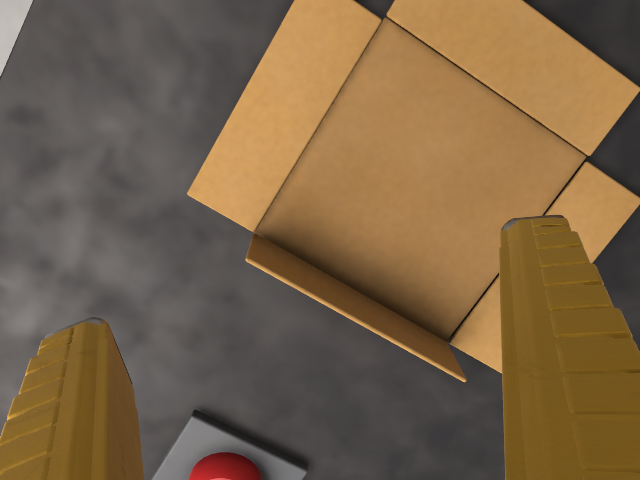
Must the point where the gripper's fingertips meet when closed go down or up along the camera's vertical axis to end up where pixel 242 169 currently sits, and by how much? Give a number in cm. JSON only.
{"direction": "up", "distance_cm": 6.6}

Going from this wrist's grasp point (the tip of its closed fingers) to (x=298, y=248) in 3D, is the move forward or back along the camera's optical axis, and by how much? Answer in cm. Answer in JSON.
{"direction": "forward", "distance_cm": 18.8}

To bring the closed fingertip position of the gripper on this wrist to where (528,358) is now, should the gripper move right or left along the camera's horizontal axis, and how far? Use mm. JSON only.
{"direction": "right", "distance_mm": 40}

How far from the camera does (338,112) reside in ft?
1.08

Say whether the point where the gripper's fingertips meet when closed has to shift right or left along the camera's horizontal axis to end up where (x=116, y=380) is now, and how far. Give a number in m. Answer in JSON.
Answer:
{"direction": "left", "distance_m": 0.050}

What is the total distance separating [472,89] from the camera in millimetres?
327

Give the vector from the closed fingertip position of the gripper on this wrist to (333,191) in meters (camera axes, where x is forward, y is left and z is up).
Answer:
(0.177, -0.012, 0.053)

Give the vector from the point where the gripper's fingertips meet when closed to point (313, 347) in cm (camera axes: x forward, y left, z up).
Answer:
(21.4, 0.2, -5.6)

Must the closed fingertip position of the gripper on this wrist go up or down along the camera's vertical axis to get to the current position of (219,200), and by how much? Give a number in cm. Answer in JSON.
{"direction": "up", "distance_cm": 4.7}

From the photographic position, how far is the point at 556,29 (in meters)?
0.32

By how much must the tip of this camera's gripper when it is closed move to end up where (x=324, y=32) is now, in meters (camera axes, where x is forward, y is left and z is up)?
(0.144, -0.006, 0.145)

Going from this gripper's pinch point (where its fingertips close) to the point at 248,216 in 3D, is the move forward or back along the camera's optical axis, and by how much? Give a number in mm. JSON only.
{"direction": "forward", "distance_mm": 177}

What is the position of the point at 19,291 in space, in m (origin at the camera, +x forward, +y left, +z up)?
(0.360, 0.206, -0.035)

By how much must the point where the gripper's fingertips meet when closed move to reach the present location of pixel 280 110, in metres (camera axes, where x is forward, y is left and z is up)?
(0.157, 0.021, 0.101)

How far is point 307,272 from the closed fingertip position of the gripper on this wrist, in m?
0.17

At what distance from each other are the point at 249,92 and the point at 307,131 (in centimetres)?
4.2

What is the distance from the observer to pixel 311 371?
0.39 metres

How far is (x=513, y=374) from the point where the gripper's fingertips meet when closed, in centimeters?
8.4

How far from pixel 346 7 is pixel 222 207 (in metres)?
0.14

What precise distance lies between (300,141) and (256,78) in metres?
0.05
